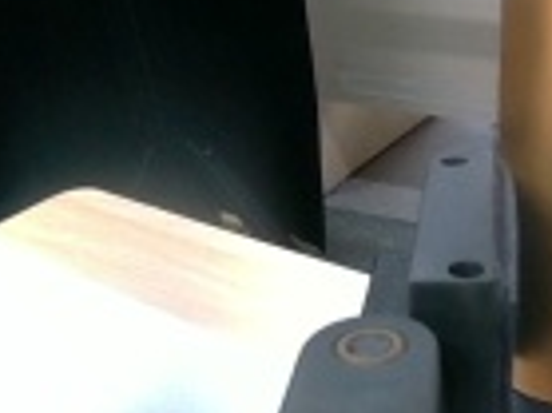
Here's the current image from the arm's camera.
The real-world distance between the spot at pixel (172, 351) and the spot at pixel (133, 61) is approximately 1150 millimeters.
Looking through the camera, the spot at pixel (85, 279) is about 560 millimeters away.
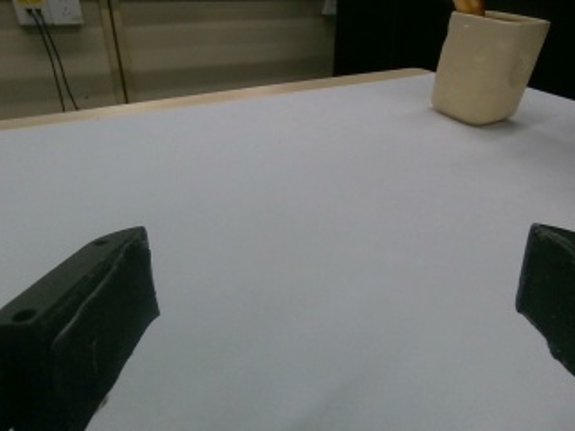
The real-world distance between the spot at pixel (94, 381) and the spot at pixel (126, 151) is approximately 301 millimeters.
Looking through the camera, the spot at pixel (126, 151) is about 338 millimeters away.
